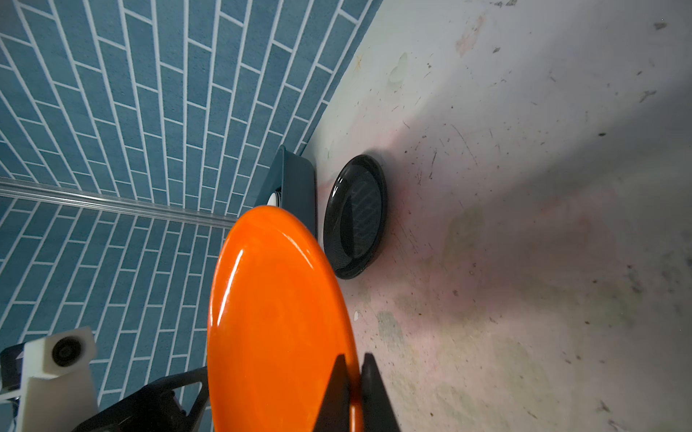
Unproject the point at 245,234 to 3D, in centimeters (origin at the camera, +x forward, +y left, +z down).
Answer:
(15.6, 6.3, 1.2)

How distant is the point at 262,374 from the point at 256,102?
0.528 m

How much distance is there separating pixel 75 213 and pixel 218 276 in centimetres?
87.1

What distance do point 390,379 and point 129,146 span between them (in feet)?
2.419

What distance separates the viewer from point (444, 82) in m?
0.239

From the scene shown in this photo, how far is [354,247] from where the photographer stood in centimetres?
31.4

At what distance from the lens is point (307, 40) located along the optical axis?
0.451 metres

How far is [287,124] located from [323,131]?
5.06 inches

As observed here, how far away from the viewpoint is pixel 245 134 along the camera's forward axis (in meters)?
0.608

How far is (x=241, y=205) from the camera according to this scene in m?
0.858

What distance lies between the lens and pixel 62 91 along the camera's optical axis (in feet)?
1.593

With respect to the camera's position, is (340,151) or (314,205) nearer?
(340,151)

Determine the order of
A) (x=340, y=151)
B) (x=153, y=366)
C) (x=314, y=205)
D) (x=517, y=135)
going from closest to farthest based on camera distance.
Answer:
1. (x=517, y=135)
2. (x=340, y=151)
3. (x=314, y=205)
4. (x=153, y=366)

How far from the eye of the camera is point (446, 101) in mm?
233

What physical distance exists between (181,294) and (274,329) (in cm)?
77.7

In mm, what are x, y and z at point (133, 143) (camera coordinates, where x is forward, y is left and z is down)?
(600, 502, -160)

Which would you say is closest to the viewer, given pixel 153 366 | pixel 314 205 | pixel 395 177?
pixel 395 177

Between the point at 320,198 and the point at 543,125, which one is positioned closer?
the point at 543,125

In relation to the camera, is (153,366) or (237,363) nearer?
(237,363)

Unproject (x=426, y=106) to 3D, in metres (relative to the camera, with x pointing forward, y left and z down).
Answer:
(0.256, -0.083, -0.106)

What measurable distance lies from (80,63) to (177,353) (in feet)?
2.128

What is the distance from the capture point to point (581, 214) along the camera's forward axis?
131 mm

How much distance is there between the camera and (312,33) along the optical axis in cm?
44.3
